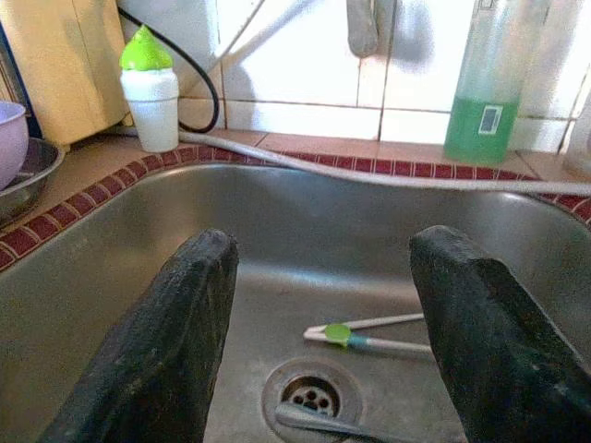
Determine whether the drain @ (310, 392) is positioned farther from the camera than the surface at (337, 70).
no
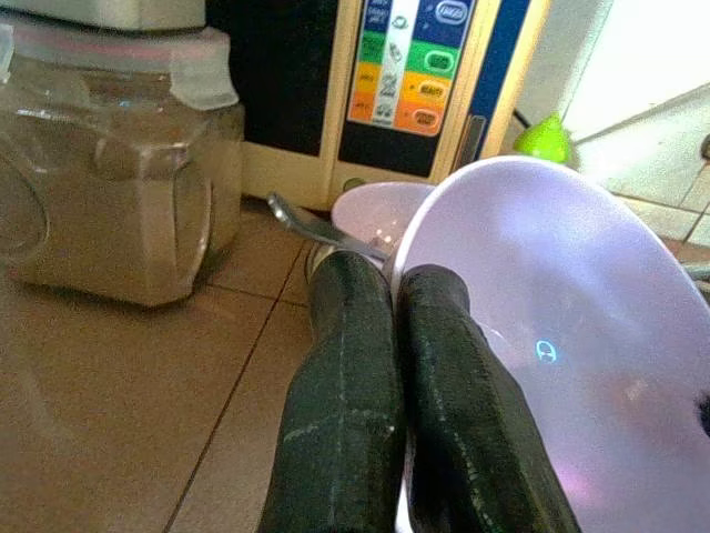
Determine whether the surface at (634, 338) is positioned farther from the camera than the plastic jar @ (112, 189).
no
